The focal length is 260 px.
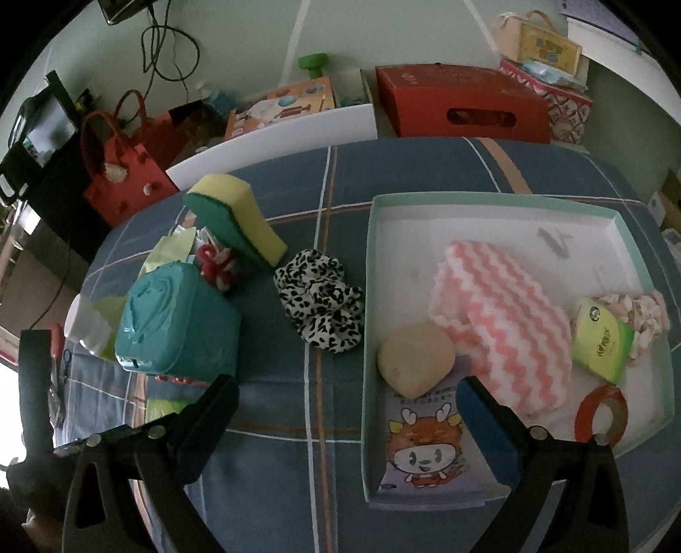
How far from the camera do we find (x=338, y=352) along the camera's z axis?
0.577 feet

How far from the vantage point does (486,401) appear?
80 mm

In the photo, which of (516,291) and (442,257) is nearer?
(516,291)

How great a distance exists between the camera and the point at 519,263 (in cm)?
17.4

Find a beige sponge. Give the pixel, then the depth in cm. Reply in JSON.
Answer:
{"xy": [415, 360], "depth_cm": 15.2}

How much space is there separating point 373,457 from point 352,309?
10.0cm

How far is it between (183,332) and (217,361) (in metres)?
0.046

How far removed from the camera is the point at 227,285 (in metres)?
0.230

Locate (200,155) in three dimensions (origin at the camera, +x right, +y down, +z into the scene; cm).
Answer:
(-26.2, -26.3, 37.1)

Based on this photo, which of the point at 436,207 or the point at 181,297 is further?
the point at 436,207

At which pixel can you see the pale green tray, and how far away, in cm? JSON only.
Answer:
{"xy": [494, 200], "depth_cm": 20.2}

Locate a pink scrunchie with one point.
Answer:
[643,309]

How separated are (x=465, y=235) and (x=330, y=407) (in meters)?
0.184

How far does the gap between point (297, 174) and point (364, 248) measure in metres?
0.165

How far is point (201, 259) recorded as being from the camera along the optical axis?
0.217 meters

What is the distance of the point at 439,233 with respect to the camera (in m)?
0.220

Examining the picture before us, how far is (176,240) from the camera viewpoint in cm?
27.0

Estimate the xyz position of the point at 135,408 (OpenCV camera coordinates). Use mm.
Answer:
(-233, 121, 204)

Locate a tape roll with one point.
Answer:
(600,415)

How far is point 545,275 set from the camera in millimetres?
180

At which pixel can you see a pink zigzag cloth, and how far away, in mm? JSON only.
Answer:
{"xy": [507, 315], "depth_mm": 139}

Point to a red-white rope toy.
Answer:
(217, 262)

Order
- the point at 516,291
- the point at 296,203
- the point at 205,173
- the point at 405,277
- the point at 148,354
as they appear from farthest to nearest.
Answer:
the point at 205,173 > the point at 296,203 > the point at 405,277 > the point at 516,291 > the point at 148,354
